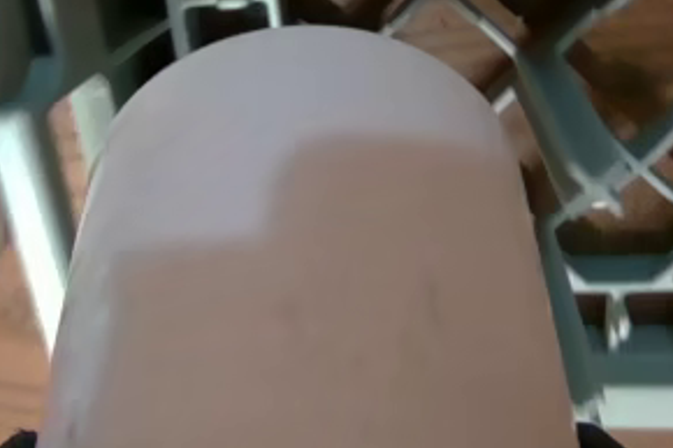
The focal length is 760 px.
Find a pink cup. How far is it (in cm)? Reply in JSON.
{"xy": [295, 270], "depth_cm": 7.8}
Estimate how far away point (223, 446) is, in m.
0.070
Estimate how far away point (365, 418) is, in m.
0.071
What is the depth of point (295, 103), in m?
0.090
